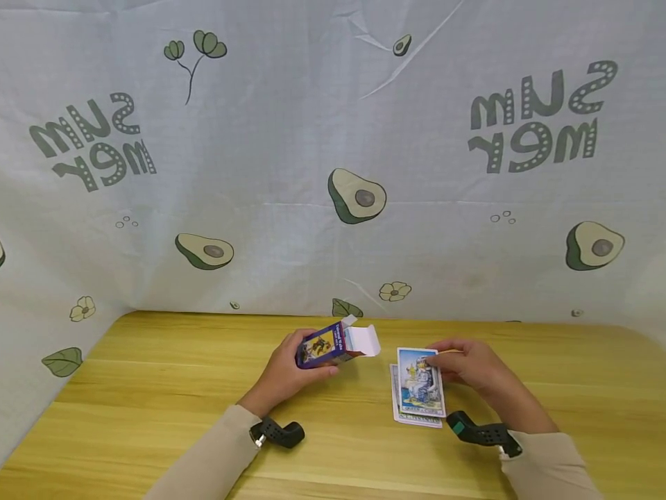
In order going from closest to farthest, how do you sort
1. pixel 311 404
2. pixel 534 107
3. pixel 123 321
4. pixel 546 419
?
pixel 546 419 → pixel 534 107 → pixel 311 404 → pixel 123 321

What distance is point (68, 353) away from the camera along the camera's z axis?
49.3 cm

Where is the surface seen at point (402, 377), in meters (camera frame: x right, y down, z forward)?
(0.103, 0.215, 0.516)

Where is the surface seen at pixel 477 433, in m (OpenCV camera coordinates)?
(0.165, 0.236, 0.410)

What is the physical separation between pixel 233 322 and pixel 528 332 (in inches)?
20.89

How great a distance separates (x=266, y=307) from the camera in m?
0.634

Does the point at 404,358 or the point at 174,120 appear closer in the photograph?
the point at 174,120

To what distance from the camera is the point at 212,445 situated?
1.257 ft

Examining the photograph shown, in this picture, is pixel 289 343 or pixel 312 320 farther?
pixel 312 320

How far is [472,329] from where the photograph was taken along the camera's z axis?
64.6 centimetres

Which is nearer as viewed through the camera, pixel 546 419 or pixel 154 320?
pixel 546 419

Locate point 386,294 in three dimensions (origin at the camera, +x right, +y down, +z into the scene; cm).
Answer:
(9.7, 9.2, 62.9)

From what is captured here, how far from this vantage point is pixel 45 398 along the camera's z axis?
44.8 cm

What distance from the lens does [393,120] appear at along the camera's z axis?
0.449m

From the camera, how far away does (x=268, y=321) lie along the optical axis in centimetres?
65.0

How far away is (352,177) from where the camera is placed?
1.594 feet

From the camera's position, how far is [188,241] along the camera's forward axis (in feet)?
1.677

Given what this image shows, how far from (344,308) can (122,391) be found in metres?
0.419

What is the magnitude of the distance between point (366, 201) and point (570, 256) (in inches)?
13.27

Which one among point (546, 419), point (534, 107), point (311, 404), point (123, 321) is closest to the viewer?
point (546, 419)

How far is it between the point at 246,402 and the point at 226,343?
0.552ft

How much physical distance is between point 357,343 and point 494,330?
0.922 feet

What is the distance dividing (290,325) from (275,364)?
165 millimetres
